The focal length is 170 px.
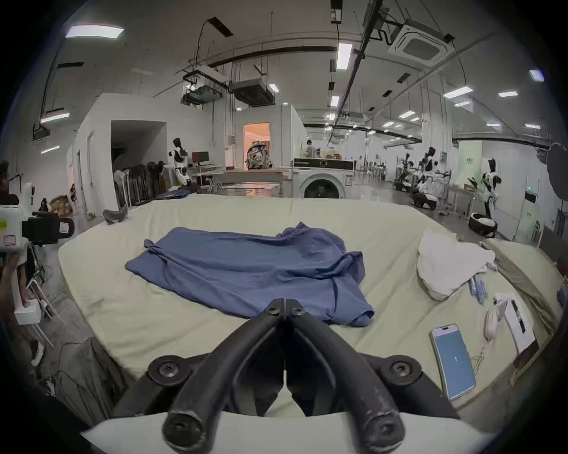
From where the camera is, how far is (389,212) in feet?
2.68

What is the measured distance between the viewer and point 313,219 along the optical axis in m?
0.72

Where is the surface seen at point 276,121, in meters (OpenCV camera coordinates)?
(-0.295, -4.103, 5.712)

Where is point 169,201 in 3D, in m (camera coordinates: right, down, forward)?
(-0.830, -0.187, 1.031)

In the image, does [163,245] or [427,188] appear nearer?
[163,245]

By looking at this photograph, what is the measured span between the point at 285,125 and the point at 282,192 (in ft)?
17.65

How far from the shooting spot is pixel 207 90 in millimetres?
3997

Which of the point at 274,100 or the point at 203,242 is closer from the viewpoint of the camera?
the point at 203,242

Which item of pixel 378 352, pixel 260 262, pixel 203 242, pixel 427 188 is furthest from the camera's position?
pixel 427 188

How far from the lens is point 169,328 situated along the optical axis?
0.726ft

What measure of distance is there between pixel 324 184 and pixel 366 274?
1347 mm

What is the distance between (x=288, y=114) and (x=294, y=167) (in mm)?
5498

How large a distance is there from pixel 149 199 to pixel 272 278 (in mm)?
5525

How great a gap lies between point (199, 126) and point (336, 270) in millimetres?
6864

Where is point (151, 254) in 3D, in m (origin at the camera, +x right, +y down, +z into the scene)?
(-0.422, 0.087, 0.425)

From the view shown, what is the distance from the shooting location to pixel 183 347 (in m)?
0.19

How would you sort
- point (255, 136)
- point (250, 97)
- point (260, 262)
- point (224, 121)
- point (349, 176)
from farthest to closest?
1. point (255, 136)
2. point (224, 121)
3. point (250, 97)
4. point (349, 176)
5. point (260, 262)

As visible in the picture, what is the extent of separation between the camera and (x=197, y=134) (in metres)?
5.01

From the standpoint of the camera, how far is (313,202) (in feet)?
3.25

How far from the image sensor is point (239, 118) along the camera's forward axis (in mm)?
5839

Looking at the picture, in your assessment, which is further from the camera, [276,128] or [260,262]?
[276,128]

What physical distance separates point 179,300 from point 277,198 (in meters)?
0.88

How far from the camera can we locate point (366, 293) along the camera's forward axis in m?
0.31
